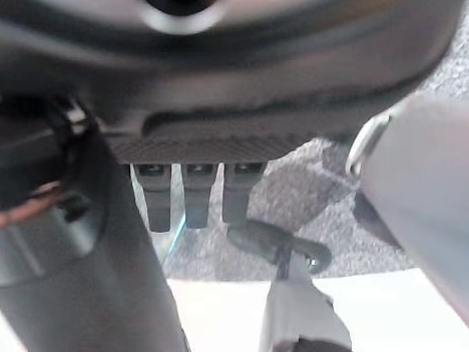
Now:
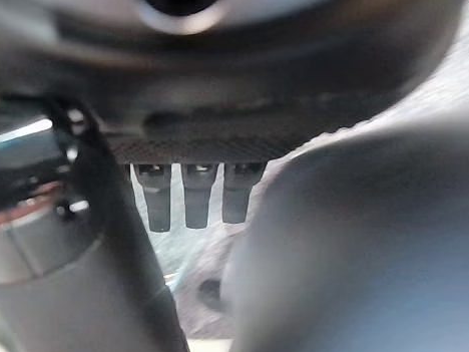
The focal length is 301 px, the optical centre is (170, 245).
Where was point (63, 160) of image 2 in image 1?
moved
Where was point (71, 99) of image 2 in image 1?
on the gripper
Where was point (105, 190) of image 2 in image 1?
on the gripper
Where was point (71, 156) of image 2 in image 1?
moved
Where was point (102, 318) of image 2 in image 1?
moved
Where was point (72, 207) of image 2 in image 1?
moved
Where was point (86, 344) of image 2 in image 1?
moved
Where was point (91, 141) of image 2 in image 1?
on the gripper
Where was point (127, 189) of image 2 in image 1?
on the gripper
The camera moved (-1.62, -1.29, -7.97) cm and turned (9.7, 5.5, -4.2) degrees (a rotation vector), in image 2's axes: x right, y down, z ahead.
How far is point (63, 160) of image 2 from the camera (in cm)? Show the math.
In image 1: it moved, so can't triangulate
Estimated depth ~ 6.3 cm
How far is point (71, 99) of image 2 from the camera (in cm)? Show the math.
In image 1: it moves with the camera, so can't triangulate
Estimated depth ~ 5.8 cm
